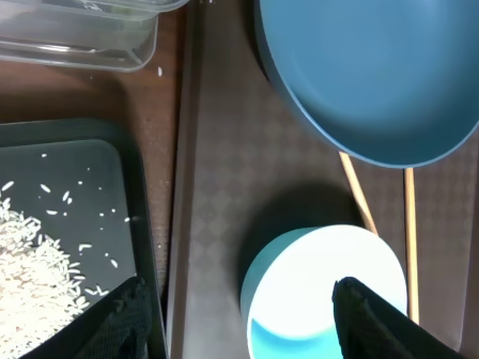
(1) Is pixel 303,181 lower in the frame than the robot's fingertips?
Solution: no
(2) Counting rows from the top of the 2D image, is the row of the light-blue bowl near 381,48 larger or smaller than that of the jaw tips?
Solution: smaller
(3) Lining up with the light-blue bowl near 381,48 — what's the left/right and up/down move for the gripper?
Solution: right by 11.3 cm, up by 4.0 cm
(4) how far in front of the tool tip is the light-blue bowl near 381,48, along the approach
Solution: approximately 22.3 cm
